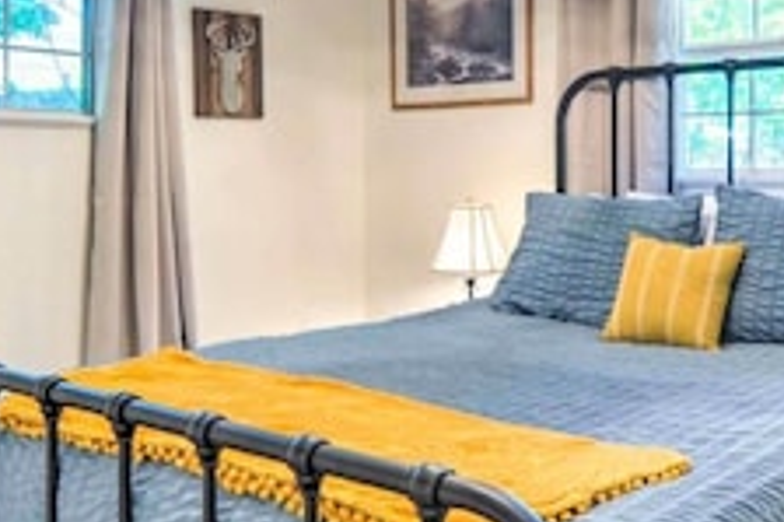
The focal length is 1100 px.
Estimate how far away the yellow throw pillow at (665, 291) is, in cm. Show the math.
Edge pixels: (616, 287), (730, 298)
Actual size ≈ 29.0 cm
Size in the image = sqrt((730 - 616)^2 + (298 - 287)^2) = 115 px
Depth = focal length * actual size / size in the image = 1100 * 29.0 / 115 = 277.4 cm
